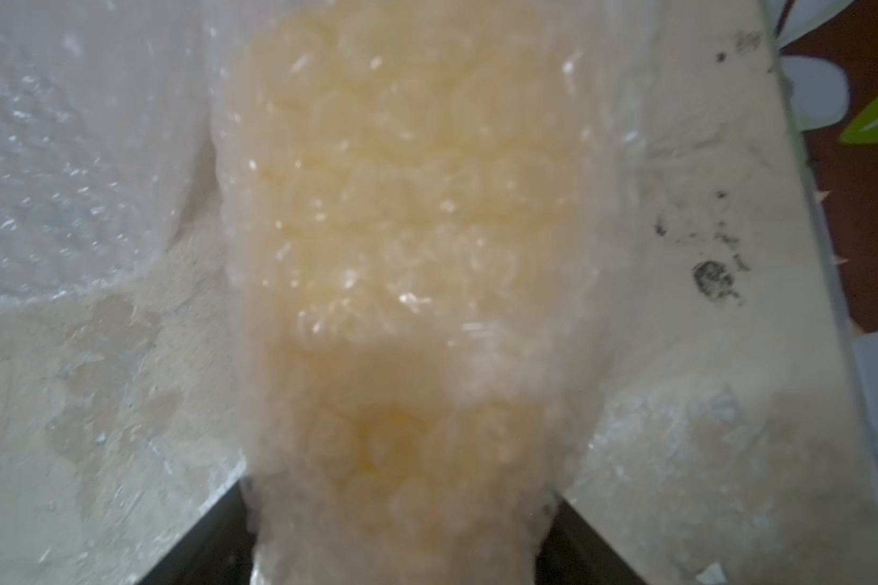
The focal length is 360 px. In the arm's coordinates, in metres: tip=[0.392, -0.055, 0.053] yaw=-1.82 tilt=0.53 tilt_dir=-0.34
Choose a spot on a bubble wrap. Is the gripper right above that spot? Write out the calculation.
Bubble wrap: pixel (44, 90)
Spot straight below the gripper: (384, 445)
Offset right in the picture: about -0.126 m
Offset up in the picture: about 0.122 m
Picture right, in the arm's axes = (cos(yaw), sin(yaw)) = (cos(-1.82), sin(-1.82)) = (-0.247, -0.969)
Picture up, in the arm's axes = (-sin(yaw), cos(yaw)) = (0.969, -0.247)
Move = offset right * picture right + offset up * picture up = -0.126 * (-0.247, -0.969) + 0.122 * (0.969, -0.247) = (0.149, 0.092) m
Goal = tip + move = (0.392, -0.055) + (0.149, 0.092) = (0.541, 0.037) m
Length of the move = sqrt(0.149^2 + 0.092^2) = 0.175 m
Lined up (within 0.02 m)? 0.175 >= 0.02, so no
